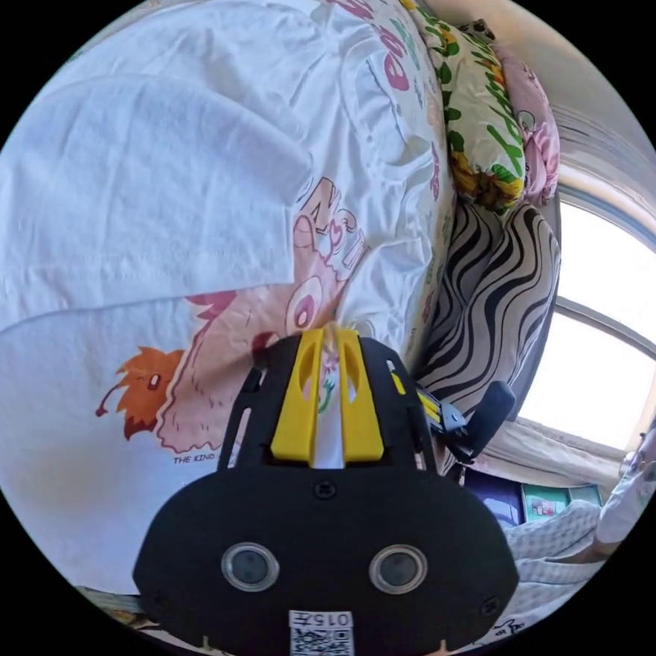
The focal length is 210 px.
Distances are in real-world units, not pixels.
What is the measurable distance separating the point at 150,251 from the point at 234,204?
4.8cm

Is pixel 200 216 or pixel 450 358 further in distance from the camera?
pixel 450 358

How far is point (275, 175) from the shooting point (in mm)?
101

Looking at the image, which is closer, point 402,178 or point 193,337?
point 193,337

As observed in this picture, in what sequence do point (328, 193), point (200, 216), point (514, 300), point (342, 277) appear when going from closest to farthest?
point (200, 216) < point (328, 193) < point (342, 277) < point (514, 300)

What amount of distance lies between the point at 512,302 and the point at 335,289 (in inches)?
22.84

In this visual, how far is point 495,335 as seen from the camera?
0.47 m

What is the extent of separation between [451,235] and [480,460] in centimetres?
94.7

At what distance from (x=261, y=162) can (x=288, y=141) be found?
2.7 centimetres

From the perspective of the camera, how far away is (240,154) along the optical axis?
0.264ft

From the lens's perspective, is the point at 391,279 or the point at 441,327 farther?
the point at 441,327

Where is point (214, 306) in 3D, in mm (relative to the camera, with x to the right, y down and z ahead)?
(-58, -11, 98)

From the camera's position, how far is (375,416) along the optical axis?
73 millimetres

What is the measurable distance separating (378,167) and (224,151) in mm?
164

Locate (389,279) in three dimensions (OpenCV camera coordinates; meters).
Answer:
(0.076, -0.061, 0.248)

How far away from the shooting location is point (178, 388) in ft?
0.29

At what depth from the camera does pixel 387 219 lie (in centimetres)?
21.2

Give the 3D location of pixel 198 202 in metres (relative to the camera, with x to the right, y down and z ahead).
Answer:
(-0.060, -0.058, 0.075)

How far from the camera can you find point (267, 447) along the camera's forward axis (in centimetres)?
6.3

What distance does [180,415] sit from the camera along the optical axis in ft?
0.30

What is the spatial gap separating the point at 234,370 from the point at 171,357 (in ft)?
0.14

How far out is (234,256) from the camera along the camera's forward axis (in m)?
0.10

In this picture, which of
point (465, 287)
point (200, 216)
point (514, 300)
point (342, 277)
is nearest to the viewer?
point (200, 216)
